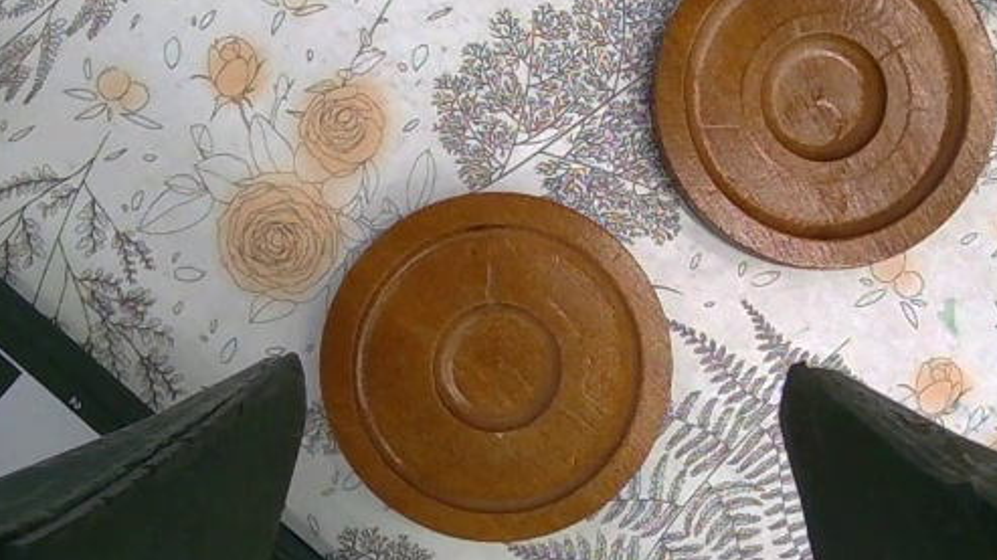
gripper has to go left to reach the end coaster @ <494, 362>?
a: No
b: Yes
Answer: b
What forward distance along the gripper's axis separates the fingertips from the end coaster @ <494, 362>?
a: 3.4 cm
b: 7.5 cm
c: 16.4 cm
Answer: b
